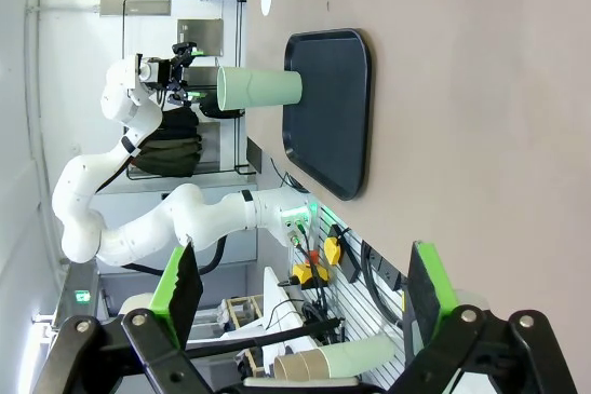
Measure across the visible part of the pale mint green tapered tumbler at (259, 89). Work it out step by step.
True size ~ 6.8 cm
Edge pixels: (259, 70), (259, 106)
Size in the image = 106 - 70 = 36 px
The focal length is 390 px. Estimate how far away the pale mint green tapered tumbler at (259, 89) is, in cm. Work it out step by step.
Distance = focal length * true size / size in the image = 390 * 6.8 / 36 = 73.7 cm
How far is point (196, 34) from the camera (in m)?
4.20
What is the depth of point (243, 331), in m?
1.32
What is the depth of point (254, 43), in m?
1.09
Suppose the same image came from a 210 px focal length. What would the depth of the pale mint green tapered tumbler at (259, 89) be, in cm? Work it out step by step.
Distance = focal length * true size / size in the image = 210 * 6.8 / 36 = 39.7 cm
